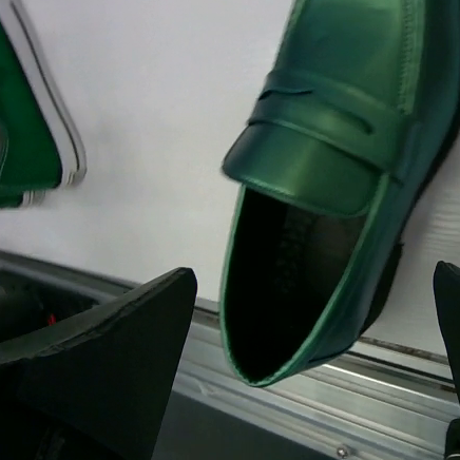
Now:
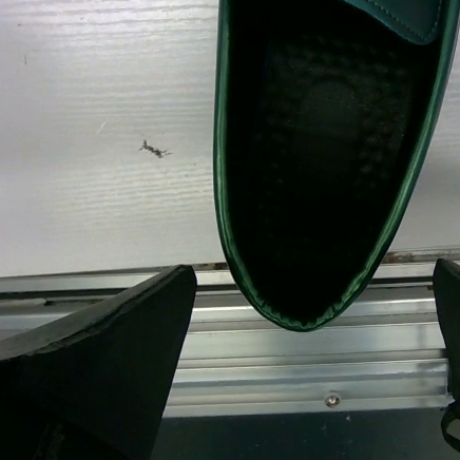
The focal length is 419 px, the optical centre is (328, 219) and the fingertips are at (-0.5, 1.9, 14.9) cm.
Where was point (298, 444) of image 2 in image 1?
out of view
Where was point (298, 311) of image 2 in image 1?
[254, 371]
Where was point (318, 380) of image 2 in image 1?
[333, 430]
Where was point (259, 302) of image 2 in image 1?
[229, 360]
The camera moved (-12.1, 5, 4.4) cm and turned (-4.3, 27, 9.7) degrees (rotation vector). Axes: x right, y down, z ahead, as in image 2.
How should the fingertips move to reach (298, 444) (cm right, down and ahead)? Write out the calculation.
Match in image 1: out of view, so can't triangulate
Depth ≈ 30.4 cm
Right of the camera ≈ -2.2 cm
Down from the camera ≈ 16.5 cm
From the fingertips = (right, down, depth) - fingertips = (-2.2, 16.5, 30.4) - (-0.5, 1.9, 14.9) = (-1.7, 14.6, 15.5) cm
Between the fingers? no
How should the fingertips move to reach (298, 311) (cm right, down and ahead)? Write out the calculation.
Match in image 1: (254, 371)
Lens distortion: small
With the camera's turn undone = (254, 371) rotated by (4.3, -27, -9.7) degrees = (52, 394)
Parallax in x = 52 - 298 = -246 px
Pixels from centre = 52 - 328 = -276 px
Depth = (focal length * move right - pixels from centre * move ahead) / parallax = (419 * (-12.1) - (-276) * 4.4) / (-246) = (-5069.9 - (-1214.4)) / (-246) = -3855.5 / (-246) = 15.7 cm
Right of the camera = (x - centre x) * depth / focal length = (298 - 328) * 15.7 / 419 = -1.1 cm
Down from the camera = (y - centre y) * depth / focal length = (311 - 219) * 15.7 / 419 = 3.4 cm
From the fingertips = (right, down, depth) - fingertips = (-1.1, 3.4, 15.7) - (-0.5, 1.9, 14.9) = (-0.6, 1.5, 0.8) cm
Between the fingers? maybe
